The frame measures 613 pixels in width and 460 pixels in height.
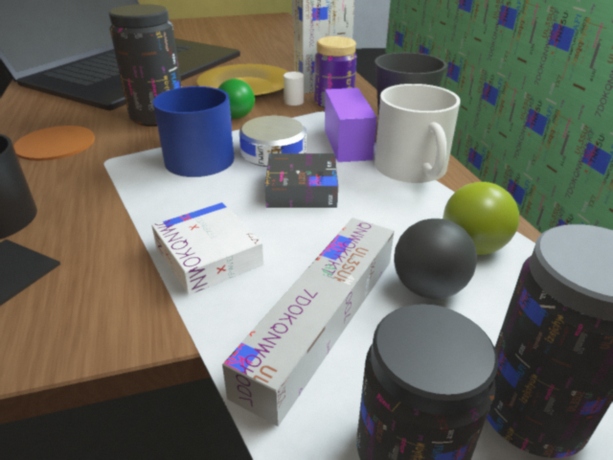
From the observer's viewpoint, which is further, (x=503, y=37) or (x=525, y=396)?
(x=503, y=37)

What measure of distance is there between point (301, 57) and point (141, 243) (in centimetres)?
44.7

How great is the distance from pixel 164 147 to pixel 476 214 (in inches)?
14.09

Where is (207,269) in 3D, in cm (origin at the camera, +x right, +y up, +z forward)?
(-8.4, -3.3, 41.0)

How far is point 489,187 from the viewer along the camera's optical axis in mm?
430

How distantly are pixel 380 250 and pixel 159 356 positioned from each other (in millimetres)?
193

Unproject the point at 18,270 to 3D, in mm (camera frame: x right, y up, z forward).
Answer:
(-257, -36, 434)

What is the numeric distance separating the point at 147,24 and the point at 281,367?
50.3 cm

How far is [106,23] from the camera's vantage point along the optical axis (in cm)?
97.7

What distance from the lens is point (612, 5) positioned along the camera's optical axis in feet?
2.33

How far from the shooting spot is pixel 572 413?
0.27 metres

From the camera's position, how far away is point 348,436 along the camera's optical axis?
12.18 inches

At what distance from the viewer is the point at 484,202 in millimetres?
420

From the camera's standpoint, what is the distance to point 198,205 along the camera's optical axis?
0.53m

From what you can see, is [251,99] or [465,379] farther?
[251,99]

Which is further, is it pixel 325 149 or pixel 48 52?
pixel 48 52

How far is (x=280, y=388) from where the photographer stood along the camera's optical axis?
0.972 feet

